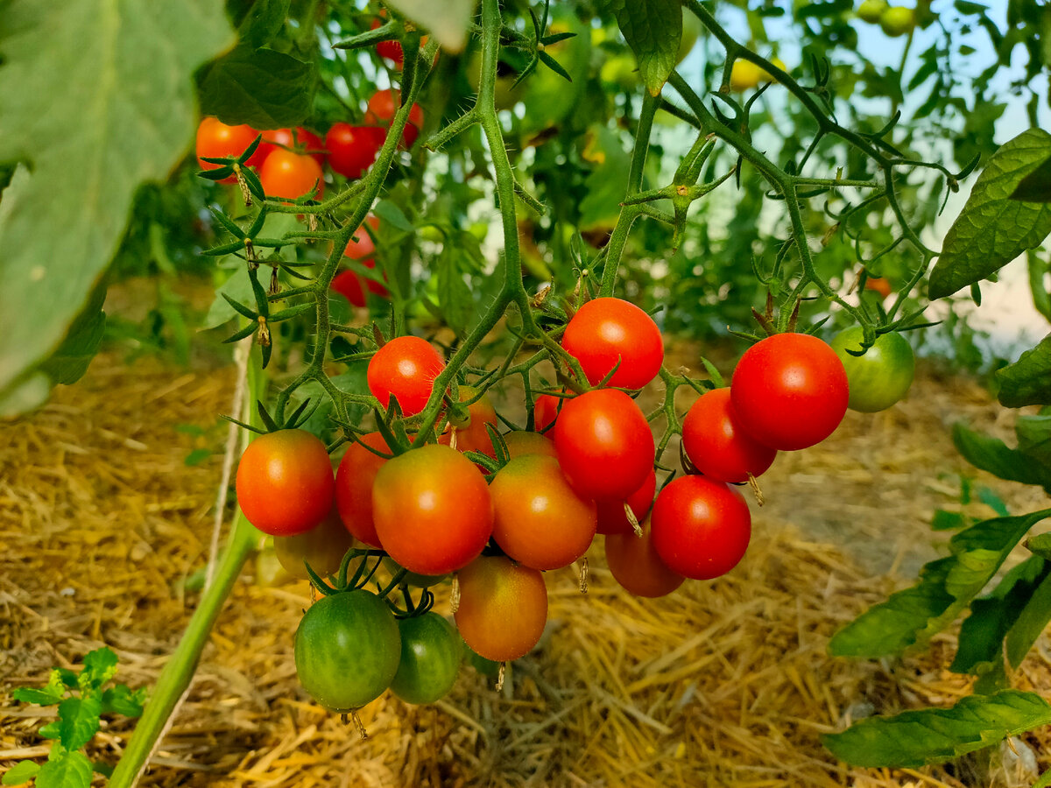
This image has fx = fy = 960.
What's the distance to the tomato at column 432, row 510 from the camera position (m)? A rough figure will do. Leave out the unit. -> 0.24
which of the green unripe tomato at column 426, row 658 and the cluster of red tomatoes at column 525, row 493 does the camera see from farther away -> green unripe tomato
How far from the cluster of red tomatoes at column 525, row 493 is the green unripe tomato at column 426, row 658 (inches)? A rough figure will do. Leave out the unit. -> 3
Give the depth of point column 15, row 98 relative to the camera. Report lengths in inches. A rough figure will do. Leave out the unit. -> 7
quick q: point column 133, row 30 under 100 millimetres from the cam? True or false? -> false
